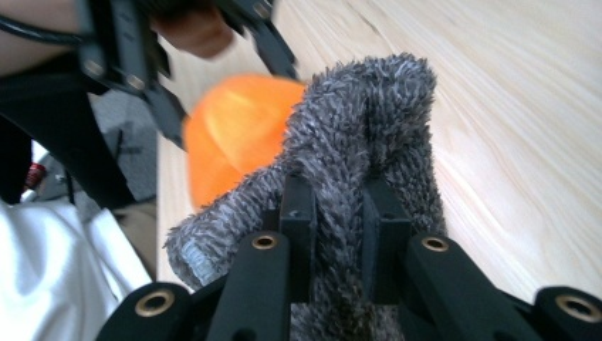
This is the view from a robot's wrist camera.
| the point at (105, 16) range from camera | 16 cm |
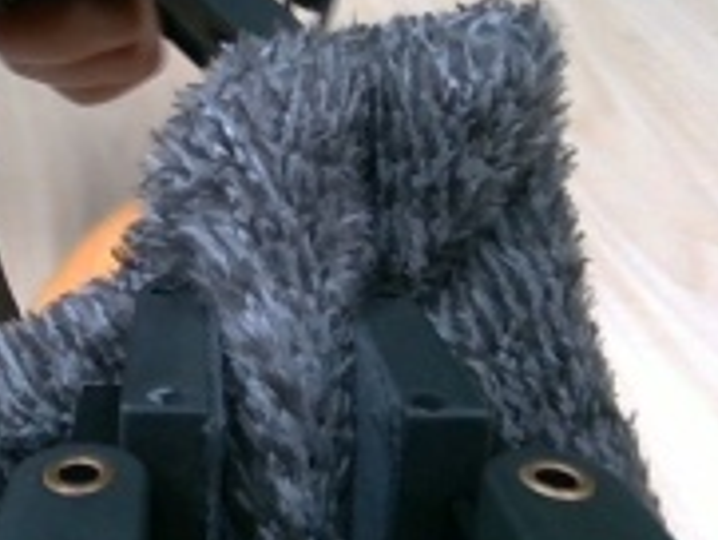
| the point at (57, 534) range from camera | 6 cm |
